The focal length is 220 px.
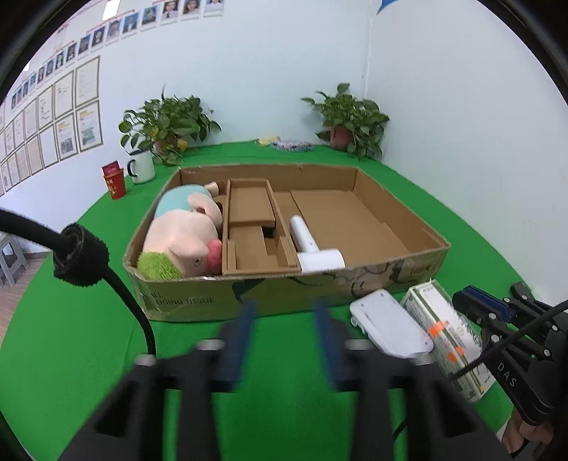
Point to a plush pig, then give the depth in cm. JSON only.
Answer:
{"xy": [184, 234], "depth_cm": 20.3}

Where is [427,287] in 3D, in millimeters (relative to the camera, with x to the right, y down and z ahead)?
(191, 55, 240)

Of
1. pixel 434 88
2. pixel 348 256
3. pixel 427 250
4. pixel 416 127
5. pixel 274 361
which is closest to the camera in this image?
pixel 274 361

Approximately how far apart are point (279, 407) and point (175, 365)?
14.3 cm

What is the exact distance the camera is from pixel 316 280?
0.214m

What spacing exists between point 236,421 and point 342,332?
14.7 centimetres

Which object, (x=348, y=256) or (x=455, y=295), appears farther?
(x=348, y=256)

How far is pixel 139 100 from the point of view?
0.801m

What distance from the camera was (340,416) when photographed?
0.150 meters

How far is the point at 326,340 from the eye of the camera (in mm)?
83

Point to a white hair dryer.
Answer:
(312, 248)

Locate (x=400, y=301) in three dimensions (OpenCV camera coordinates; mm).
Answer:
(163, 77, 266)

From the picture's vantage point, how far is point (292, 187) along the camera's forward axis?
0.508 metres

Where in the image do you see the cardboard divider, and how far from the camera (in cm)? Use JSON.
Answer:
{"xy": [251, 231], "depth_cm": 30.4}

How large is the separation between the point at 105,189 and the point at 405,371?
161.2cm

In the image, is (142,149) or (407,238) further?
(142,149)

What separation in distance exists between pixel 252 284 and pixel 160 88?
49.03 inches

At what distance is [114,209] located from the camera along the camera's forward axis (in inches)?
17.42

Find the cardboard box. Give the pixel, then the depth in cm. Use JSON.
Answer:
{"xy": [198, 301], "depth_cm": 20.1}

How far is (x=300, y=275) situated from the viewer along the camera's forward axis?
20.4cm

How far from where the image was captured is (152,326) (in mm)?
209
